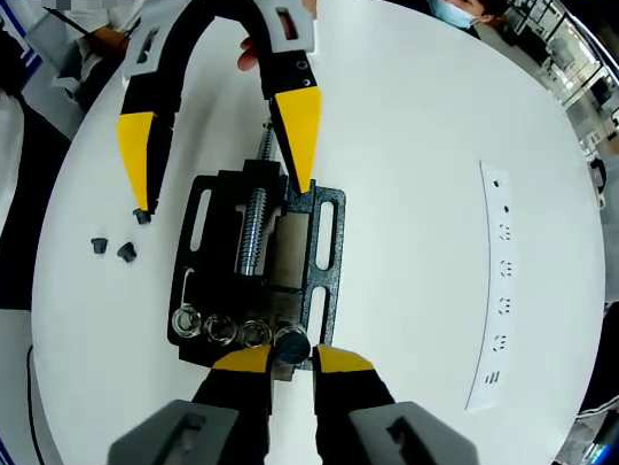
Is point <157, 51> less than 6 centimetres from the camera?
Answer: no
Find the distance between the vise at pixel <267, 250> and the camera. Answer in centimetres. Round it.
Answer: 17 centimetres
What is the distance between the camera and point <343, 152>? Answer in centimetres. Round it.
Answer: 22 centimetres
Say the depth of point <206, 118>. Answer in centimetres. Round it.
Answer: 22 centimetres
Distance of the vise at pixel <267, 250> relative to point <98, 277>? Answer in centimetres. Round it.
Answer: 19 centimetres
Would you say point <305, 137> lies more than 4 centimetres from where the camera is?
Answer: yes
